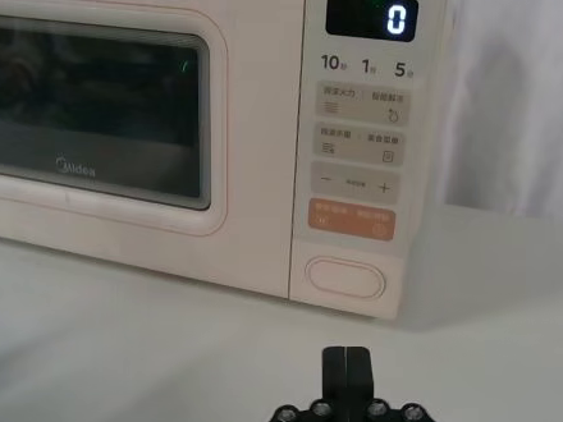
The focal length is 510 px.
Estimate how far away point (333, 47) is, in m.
0.301
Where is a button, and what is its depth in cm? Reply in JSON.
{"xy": [347, 275], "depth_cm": 35.6}
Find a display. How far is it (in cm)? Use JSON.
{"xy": [370, 17], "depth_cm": 29.0}
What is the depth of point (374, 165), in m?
0.322
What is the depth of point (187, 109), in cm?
34.5
